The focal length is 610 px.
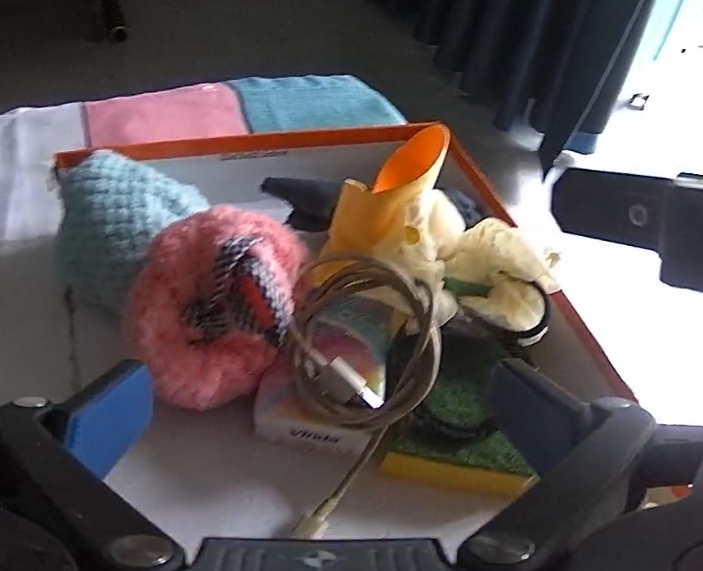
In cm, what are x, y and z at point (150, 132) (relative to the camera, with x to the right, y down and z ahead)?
(-11.4, -8.5, 32.4)

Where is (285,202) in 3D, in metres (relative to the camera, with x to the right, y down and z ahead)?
(-0.031, -0.039, 0.284)

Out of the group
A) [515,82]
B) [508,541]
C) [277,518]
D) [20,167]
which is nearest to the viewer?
[508,541]

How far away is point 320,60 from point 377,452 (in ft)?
3.422

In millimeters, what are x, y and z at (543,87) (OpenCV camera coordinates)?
(356, -358, 1042)

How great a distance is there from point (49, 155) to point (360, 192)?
0.190 meters

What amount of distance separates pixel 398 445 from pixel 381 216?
0.084 m

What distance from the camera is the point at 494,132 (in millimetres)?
1112

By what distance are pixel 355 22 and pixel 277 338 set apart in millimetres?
1230

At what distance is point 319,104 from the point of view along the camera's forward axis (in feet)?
1.226

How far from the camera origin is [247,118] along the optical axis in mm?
347

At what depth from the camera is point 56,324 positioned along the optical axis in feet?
0.809

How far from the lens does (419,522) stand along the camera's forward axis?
0.220m

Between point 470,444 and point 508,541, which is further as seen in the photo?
point 470,444

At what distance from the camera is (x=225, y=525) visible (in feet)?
0.680

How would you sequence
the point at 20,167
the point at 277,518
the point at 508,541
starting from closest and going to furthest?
the point at 508,541
the point at 277,518
the point at 20,167

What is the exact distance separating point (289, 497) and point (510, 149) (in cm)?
98.1

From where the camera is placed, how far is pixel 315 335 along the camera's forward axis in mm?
237

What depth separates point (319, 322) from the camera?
0.791 feet

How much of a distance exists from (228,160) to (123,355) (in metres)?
0.107

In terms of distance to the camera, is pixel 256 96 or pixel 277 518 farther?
pixel 256 96

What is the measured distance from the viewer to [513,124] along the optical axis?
1118mm

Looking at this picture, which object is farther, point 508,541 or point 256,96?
point 256,96
